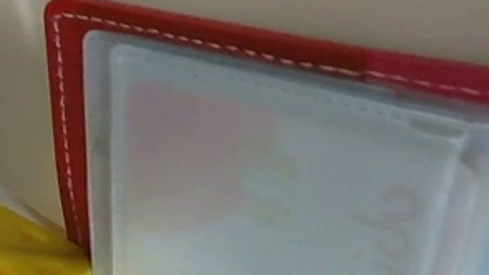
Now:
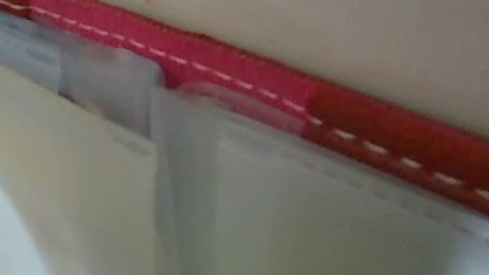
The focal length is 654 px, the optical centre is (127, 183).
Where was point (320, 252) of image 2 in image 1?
out of view
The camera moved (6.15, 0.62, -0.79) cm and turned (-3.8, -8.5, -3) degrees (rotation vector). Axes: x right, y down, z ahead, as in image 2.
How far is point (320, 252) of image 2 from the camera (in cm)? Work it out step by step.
Same point in image 1: out of view, so can't triangulate
Depth by eye: about 6.2 cm
